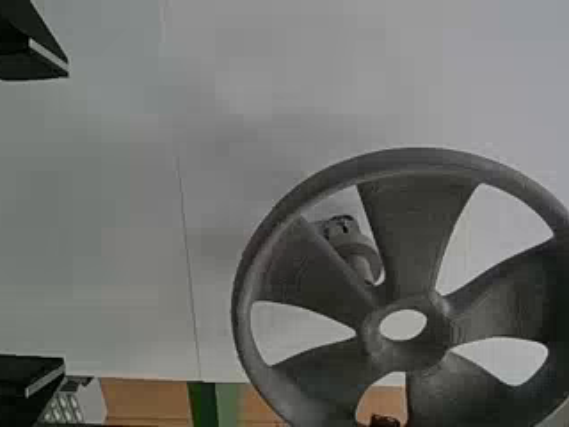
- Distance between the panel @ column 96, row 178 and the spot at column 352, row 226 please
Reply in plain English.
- The straight-line distance between the panel @ column 96, row 178 and the spot at column 352, row 226 is 31.0 cm.
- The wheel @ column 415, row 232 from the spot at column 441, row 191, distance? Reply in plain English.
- The 3D distance between the wheel @ column 415, row 232 and the spot at column 441, row 191 comes to 3.5 cm.
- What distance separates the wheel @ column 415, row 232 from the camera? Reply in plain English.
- The z-distance from the camera to the wheel @ column 415, row 232 is 29.3 cm.
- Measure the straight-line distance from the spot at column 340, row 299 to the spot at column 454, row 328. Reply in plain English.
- The segment joining the spot at column 340, row 299 and the spot at column 454, row 328 has a length of 9.2 cm.
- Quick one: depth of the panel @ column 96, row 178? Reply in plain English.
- The panel @ column 96, row 178 lies at roughly 44.6 cm from the camera.
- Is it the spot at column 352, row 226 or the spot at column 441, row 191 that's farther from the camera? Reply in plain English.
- For the spot at column 352, row 226 versus the spot at column 441, row 191, the deeper object is the spot at column 352, row 226.
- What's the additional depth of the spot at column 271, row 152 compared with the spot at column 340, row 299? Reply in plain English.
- The distance from the camera to the spot at column 271, row 152 exceeds that to the spot at column 340, row 299 by 11.3 cm.
